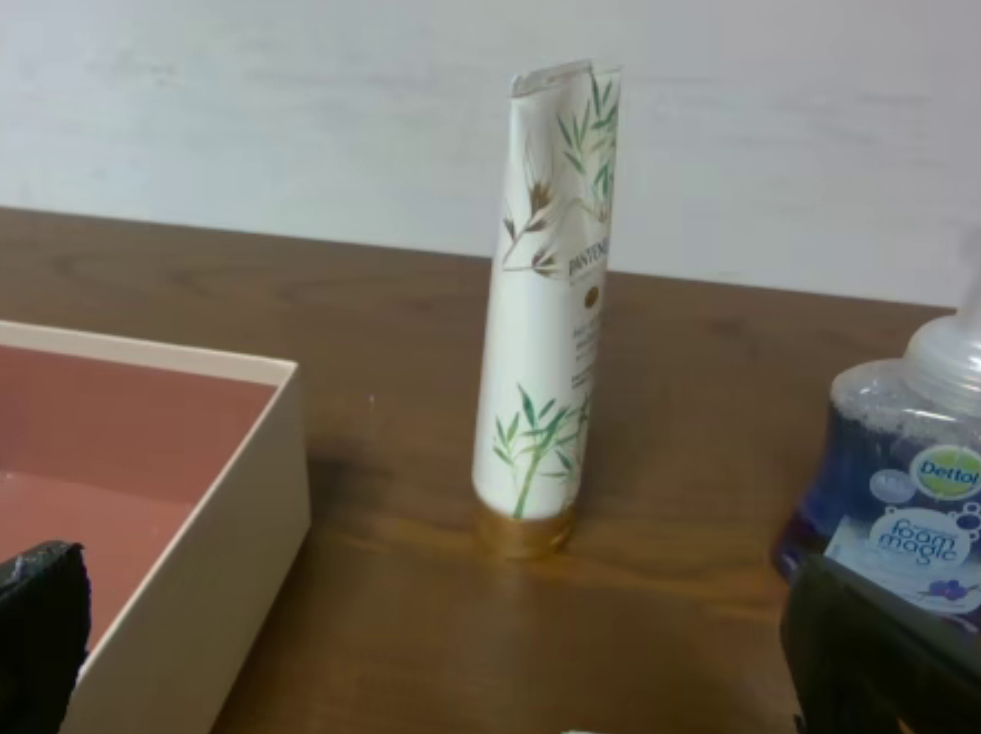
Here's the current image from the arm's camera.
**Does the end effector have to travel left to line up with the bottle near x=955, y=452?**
nope

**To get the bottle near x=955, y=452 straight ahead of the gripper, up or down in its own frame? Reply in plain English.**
Move the gripper down.

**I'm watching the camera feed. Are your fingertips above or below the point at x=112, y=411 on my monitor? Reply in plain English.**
The fingertips appear below the point at x=112, y=411 in the shot.

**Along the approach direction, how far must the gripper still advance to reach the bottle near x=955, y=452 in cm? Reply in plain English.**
Approx. 14.4 centimeters.

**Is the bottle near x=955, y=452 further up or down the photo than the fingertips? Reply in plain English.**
The bottle near x=955, y=452 is further up in the photo.

